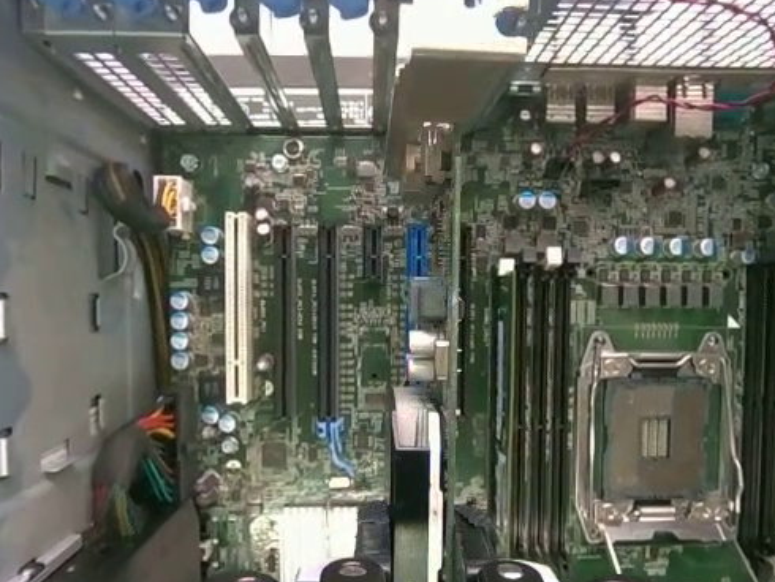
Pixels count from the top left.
With 12 o'clock as straight ahead, which is closer to the direction of the CPU socket for a viewer in front of the camera looking back at it: 3 o'clock or 9 o'clock?
9 o'clock.
To centre the motherboard at (608,298), which direction would be counterproductive to pan, left or right?
Left.
